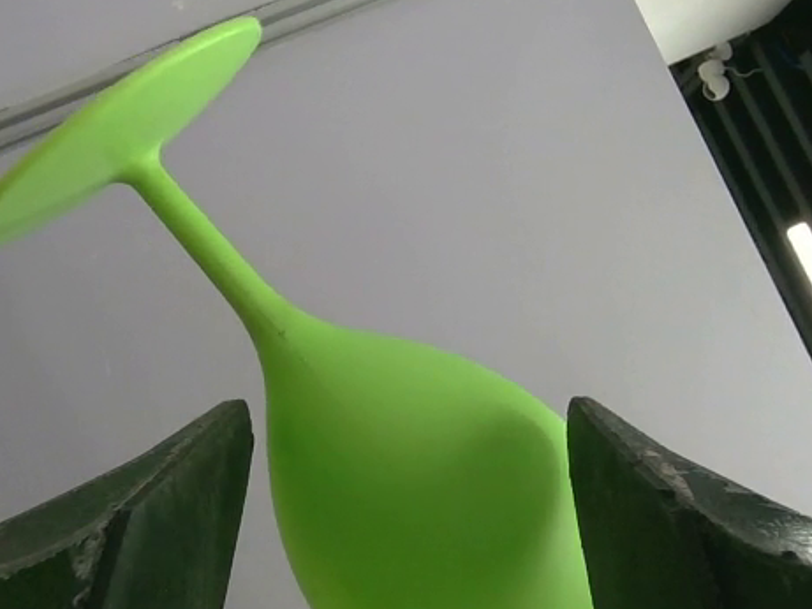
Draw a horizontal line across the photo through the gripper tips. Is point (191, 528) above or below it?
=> Below
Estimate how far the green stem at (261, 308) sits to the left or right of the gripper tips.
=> Left by 3.1cm
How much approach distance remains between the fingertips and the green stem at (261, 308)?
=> 1.7cm
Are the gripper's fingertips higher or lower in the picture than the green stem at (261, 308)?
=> Lower
